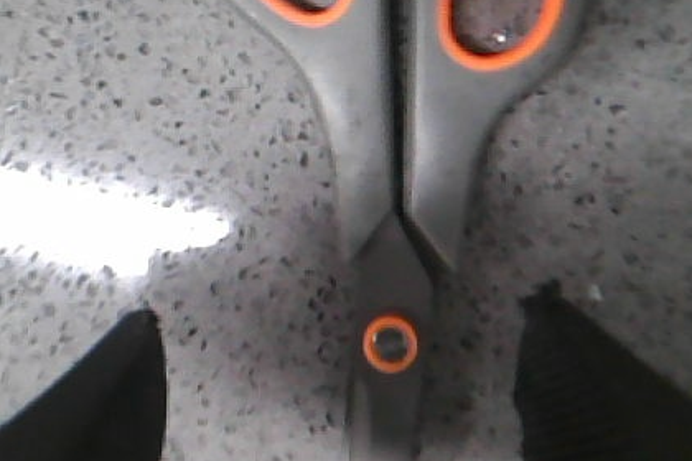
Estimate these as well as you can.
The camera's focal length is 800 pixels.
The TCP must translate sideways to align with the scissors, by 0.4 in to the right.
Viewed through the wrist-mounted camera, the scissors are displaced vertically from the gripper's boresight by 0.4 in up.
The scissors have a depth from the camera of 6.1 in.
